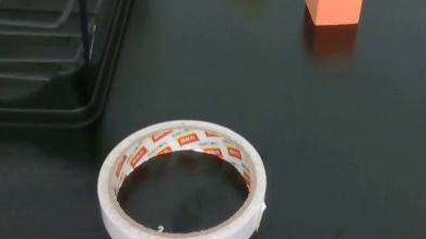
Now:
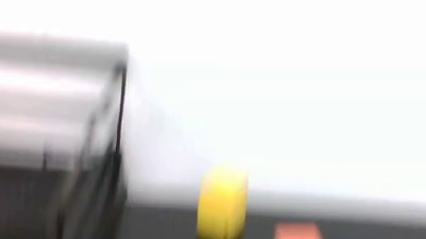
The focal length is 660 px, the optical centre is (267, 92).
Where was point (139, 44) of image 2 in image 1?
out of view
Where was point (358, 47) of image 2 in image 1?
out of view
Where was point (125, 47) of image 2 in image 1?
out of view
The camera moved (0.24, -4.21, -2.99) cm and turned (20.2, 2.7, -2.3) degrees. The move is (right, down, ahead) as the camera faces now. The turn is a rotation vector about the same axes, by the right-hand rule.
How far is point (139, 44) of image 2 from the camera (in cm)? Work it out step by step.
Match in image 1: out of view, so can't triangulate
Estimated depth ≈ 66.9 cm
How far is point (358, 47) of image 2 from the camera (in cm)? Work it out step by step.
Match in image 1: out of view, so can't triangulate
Estimated depth ≈ 67.3 cm
